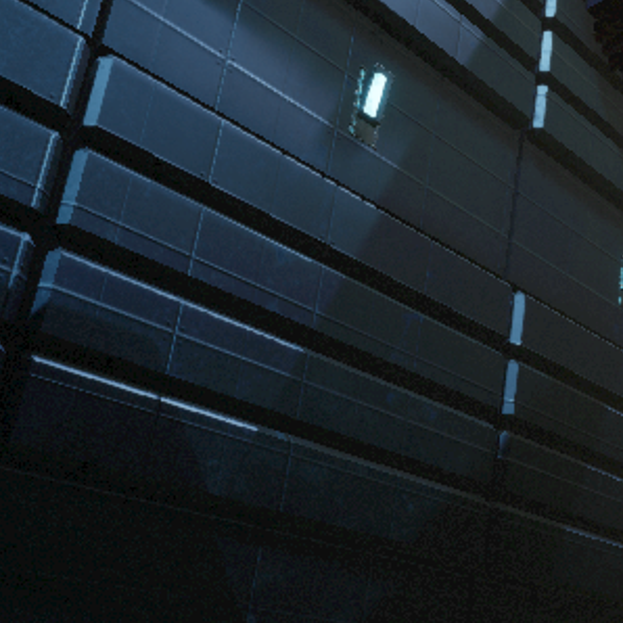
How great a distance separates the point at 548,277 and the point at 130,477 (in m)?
7.05

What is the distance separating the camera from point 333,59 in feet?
26.7

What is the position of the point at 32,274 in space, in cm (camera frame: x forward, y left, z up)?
(553, 242, 31)

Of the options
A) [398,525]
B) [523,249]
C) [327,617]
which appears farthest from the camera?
[523,249]

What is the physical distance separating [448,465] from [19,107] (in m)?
5.82

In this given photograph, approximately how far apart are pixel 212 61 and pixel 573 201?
631 centimetres

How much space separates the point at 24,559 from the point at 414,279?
5.23 m

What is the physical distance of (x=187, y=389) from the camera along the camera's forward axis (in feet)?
19.4

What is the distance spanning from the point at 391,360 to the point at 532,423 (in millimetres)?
2571

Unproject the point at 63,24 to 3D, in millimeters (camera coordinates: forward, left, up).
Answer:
(6024, 2240, 2542)

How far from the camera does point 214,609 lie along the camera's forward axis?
5847 mm

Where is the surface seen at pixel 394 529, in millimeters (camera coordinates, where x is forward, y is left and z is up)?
(7190, -853, -2365)

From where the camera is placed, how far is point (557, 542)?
899cm

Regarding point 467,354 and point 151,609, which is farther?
point 467,354

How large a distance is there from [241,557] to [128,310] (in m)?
2.58

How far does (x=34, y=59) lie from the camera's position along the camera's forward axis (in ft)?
18.1

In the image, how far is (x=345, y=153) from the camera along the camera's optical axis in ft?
26.3

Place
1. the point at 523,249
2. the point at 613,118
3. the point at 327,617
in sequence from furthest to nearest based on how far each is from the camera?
the point at 613,118
the point at 523,249
the point at 327,617

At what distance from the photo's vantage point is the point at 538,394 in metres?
9.26

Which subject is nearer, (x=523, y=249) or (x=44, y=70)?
(x=44, y=70)

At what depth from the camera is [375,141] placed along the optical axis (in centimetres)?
836

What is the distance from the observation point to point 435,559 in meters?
7.64

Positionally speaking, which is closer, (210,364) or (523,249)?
(210,364)
